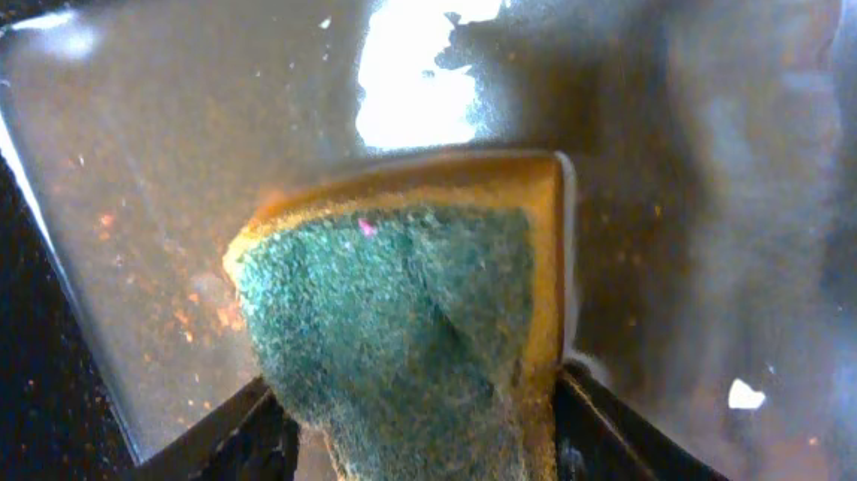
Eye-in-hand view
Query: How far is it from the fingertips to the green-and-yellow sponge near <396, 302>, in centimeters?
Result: Around 2.9 centimeters.
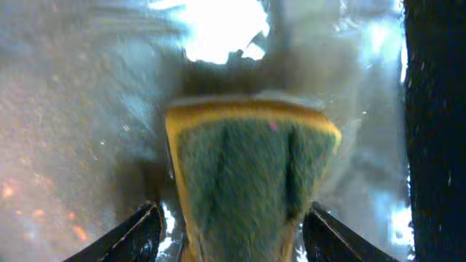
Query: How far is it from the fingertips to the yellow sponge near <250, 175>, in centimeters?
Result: Around 3.0 centimeters.
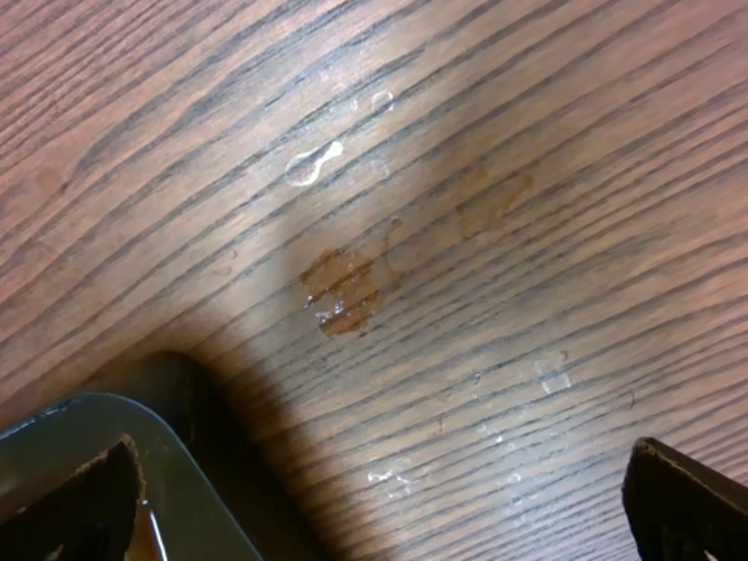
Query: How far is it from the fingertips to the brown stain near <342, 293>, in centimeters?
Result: Around 8.8 centimeters.
